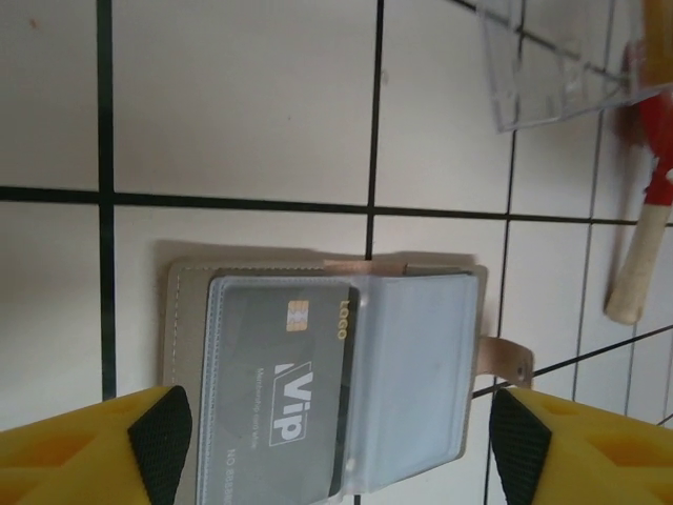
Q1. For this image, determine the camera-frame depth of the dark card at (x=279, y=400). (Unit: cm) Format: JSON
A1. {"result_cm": 15.0}

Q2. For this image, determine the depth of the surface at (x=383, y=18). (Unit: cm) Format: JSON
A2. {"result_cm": 17.0}

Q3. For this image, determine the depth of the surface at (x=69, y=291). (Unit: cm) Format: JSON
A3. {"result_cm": 11.8}

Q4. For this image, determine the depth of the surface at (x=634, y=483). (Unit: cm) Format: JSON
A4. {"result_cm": 5.6}

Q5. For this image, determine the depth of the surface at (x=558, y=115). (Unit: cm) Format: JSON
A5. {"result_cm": 23.2}

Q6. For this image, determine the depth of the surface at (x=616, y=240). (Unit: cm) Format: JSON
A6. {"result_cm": 31.5}

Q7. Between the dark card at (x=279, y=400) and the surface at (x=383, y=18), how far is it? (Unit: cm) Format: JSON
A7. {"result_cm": 15.6}

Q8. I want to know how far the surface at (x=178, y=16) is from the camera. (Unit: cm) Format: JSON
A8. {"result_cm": 12.6}

